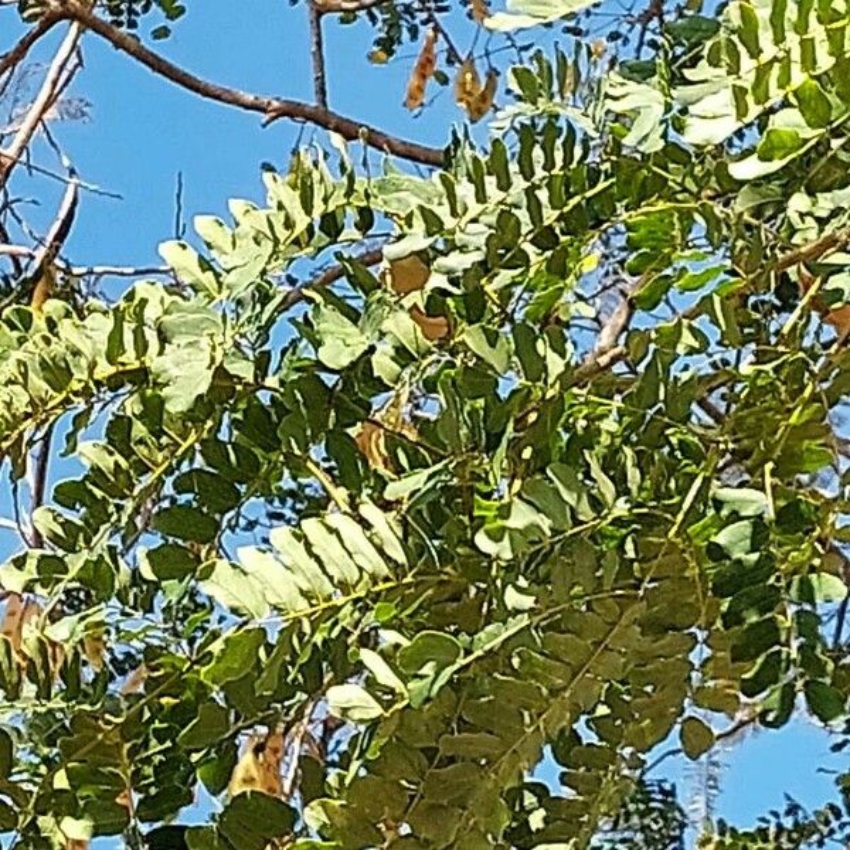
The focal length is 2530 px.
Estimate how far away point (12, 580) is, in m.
2.014
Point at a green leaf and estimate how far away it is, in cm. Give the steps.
Pixel: (337, 337)
Edge pixels: (320, 305), (350, 363)
Apparent span = sqrt((350 - 320)^2 + (363 - 305)^2) = 65 px
True span: about 5.0 cm
Distance from the camera = focal length * true span / apparent span = 2530 * 5.0 / 65 = 194.6 cm
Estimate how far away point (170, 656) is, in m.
1.977
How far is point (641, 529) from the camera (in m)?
1.900
